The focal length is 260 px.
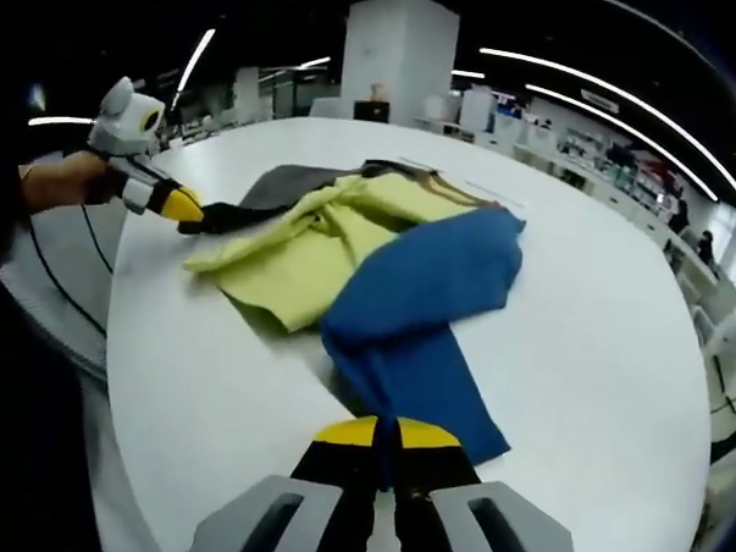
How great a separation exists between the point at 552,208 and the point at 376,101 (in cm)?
262.6

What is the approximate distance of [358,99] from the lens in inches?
102.49

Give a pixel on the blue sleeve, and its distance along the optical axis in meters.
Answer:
(415, 301), 0.161 meters

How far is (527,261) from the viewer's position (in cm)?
23.5

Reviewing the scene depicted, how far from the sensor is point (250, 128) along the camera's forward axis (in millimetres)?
1202

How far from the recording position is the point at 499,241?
0.206 m

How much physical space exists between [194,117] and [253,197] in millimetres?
5487

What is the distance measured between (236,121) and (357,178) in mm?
5585

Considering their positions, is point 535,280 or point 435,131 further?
point 435,131

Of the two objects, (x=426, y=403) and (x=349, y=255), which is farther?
(x=349, y=255)

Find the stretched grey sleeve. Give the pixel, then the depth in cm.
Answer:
(281, 186), 30.5 cm

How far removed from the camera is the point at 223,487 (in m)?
0.074

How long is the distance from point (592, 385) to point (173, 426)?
267 millimetres

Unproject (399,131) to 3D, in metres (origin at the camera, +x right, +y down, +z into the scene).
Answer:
(0.128, -0.623, 0.982)

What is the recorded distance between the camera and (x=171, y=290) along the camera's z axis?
0.175 m

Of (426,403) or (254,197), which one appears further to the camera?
(254,197)

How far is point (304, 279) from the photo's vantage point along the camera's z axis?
0.609 feet

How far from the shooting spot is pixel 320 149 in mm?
578

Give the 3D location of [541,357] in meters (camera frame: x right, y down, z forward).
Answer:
(0.118, 0.053, 0.142)
